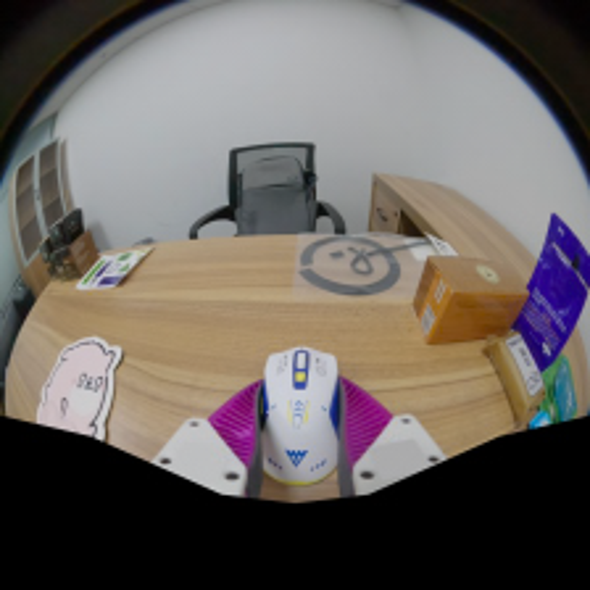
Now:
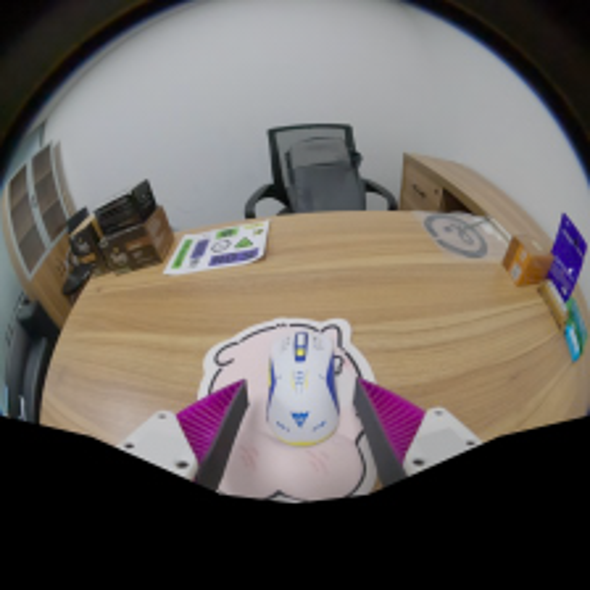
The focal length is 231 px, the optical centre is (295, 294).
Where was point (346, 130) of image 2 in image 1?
[308, 149]
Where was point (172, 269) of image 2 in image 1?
[81, 285]
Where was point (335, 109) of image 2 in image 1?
[309, 127]
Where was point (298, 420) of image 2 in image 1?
moved
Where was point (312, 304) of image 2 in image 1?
[119, 330]
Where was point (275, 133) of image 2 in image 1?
[236, 153]
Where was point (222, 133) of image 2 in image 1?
[199, 151]
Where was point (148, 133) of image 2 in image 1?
[137, 146]
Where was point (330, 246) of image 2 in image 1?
[174, 275]
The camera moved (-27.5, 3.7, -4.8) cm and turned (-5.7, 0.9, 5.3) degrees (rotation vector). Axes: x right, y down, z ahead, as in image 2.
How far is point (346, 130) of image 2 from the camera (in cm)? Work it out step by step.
Match in image 1: (308, 149)
Lens distortion: too large to triangulate
Estimated depth ≈ 91.3 cm
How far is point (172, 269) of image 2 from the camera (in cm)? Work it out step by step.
Match in image 1: (81, 285)
Lens distortion: too large to triangulate
Estimated depth ≈ 39.4 cm
